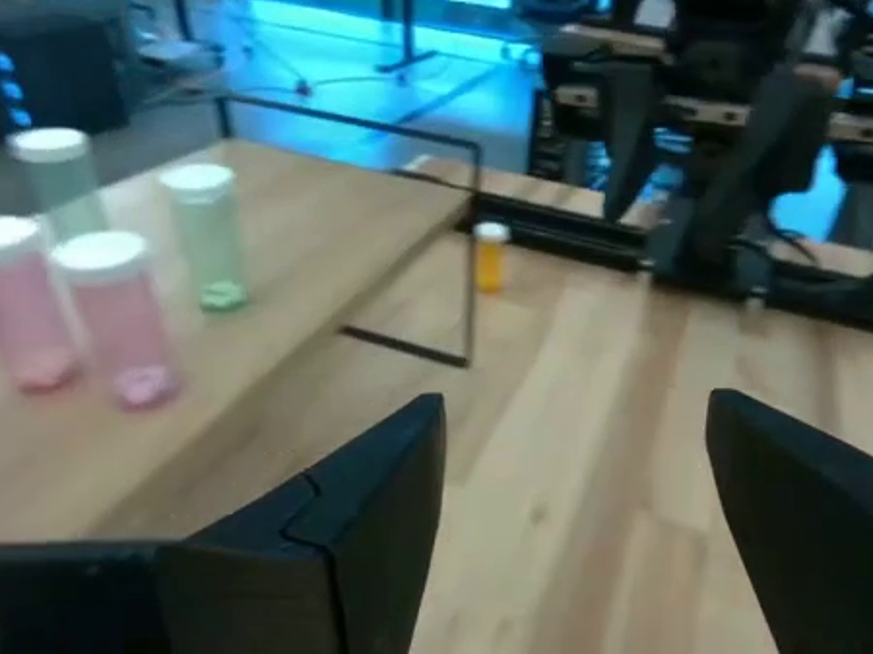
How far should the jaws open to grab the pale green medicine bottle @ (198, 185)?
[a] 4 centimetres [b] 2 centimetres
[b] 2 centimetres

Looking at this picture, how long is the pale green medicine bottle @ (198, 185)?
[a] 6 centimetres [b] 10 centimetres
[a] 6 centimetres

